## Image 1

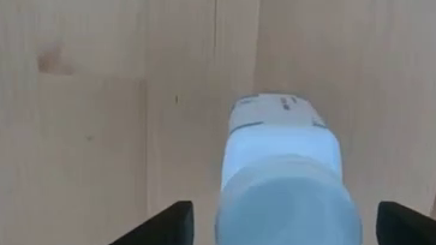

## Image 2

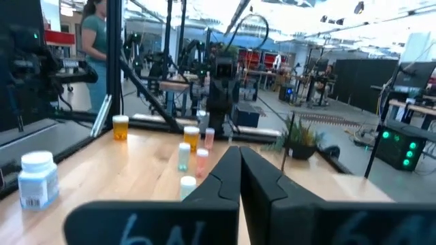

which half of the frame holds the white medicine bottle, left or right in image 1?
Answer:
right
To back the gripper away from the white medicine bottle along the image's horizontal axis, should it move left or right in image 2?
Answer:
right
